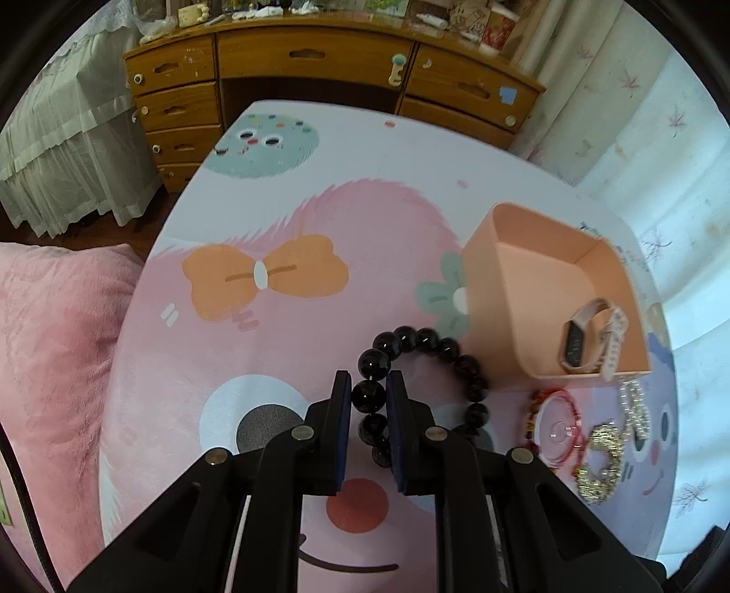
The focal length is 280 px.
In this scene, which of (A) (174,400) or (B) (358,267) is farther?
(B) (358,267)

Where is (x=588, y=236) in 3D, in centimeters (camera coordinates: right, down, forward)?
(20.4, -6.7, 18.9)

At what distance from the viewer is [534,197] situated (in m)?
0.267

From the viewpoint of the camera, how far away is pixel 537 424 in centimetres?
15.3

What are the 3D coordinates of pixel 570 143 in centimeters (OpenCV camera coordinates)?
(45.6, -36.4, 41.0)

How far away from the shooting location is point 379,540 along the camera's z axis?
0.118 meters

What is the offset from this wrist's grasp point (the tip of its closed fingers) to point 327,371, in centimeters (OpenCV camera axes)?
(-2.0, 0.0, 2.3)

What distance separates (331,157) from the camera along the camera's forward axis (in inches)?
8.96

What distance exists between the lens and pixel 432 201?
224 millimetres

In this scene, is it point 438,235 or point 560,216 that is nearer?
point 438,235

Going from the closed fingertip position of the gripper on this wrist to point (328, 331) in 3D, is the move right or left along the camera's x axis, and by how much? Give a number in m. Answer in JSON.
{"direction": "left", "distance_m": 0.020}

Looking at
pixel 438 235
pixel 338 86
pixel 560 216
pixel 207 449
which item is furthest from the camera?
pixel 338 86

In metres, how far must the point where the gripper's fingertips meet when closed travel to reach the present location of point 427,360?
0.053

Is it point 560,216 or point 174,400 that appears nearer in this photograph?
point 174,400

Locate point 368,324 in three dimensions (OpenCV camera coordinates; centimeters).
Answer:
(0.3, 0.9, 16.9)

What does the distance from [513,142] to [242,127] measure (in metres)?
0.744

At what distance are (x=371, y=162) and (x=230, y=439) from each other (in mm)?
244

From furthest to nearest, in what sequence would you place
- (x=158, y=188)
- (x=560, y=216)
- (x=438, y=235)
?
(x=158, y=188)
(x=560, y=216)
(x=438, y=235)

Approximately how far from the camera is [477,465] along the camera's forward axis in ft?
0.195

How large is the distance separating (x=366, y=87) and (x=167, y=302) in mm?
690

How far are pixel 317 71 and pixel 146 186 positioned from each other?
2.673 feet

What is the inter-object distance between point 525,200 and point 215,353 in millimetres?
324

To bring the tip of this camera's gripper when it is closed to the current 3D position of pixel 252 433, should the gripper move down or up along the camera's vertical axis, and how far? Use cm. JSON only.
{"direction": "down", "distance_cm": 3.2}

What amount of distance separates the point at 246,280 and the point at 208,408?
82 millimetres

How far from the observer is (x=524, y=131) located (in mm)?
579

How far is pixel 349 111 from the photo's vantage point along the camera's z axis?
0.270 m

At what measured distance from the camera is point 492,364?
0.149 meters
